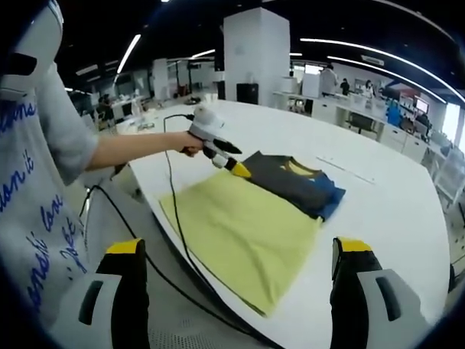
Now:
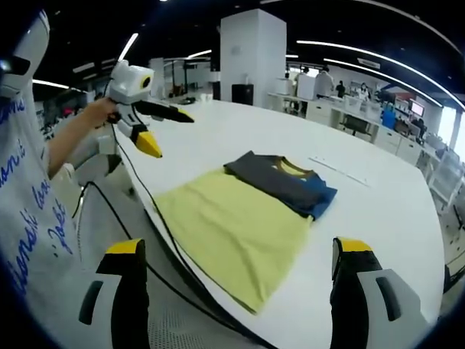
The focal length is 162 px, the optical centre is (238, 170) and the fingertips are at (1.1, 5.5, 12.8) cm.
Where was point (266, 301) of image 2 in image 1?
[276, 303]
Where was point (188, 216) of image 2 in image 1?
[197, 219]
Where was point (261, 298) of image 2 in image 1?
[271, 301]
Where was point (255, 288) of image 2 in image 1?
[265, 291]
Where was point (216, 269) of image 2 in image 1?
[226, 272]
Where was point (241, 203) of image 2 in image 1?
[250, 205]
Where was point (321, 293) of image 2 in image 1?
[325, 294]
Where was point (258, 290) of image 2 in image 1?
[269, 292]
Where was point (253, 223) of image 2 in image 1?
[262, 225]
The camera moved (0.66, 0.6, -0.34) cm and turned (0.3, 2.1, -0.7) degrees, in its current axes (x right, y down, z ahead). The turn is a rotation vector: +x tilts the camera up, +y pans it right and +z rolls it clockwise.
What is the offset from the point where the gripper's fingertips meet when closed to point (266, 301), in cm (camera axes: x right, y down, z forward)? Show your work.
Same point in image 1: (276, 303)
Lens distortion: too large to triangulate
Depth by eye: about 19.6 cm
Right of the camera: about 4.4 cm
Down from the camera: about 21.2 cm
Offset = (right, down, depth) - fingertips = (4.4, 21.2, 19.6) - (1.1, 5.5, 12.8) = (3.3, 15.7, 6.8) cm
Between the fingers? no
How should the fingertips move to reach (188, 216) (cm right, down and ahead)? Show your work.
Same point in image 1: (197, 219)
Lens distortion: small
Corrected for the turn = (197, 219) rotated by (-0.3, -2.1, 0.7) degrees = (190, 220)
Disparity in y = 220 - 216 = 4 px, too small to triangulate
Depth by eye: about 35.3 cm
Right of the camera: about -11.7 cm
Down from the camera: about 10.9 cm
Offset = (right, down, depth) - fingertips = (-11.7, 10.9, 35.3) - (1.1, 5.5, 12.8) = (-12.8, 5.4, 22.5) cm
Between the fingers? no
